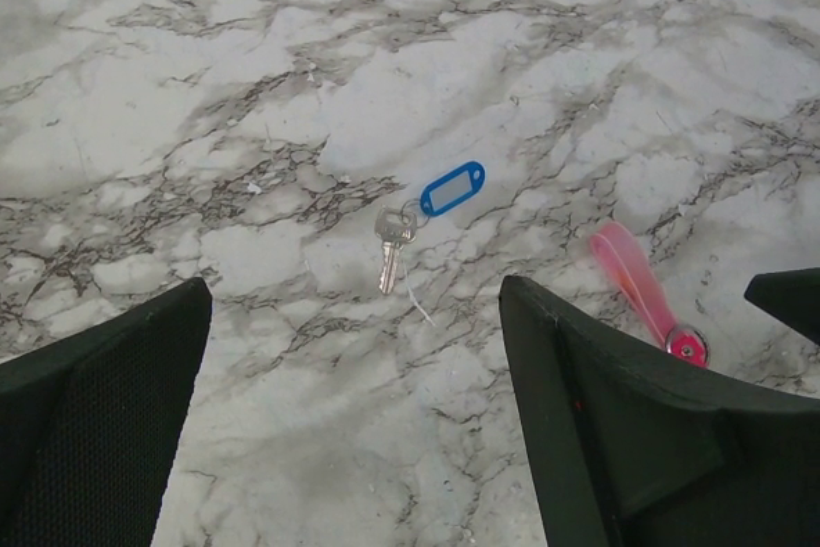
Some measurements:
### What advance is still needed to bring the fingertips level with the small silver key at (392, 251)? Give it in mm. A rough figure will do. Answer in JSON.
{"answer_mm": 113}

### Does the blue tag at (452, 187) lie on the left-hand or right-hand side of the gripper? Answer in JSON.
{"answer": "right"}

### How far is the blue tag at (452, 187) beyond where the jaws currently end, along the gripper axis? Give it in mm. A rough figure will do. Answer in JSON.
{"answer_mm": 148}

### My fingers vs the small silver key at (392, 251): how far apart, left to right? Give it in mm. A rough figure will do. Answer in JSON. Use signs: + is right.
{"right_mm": 15}

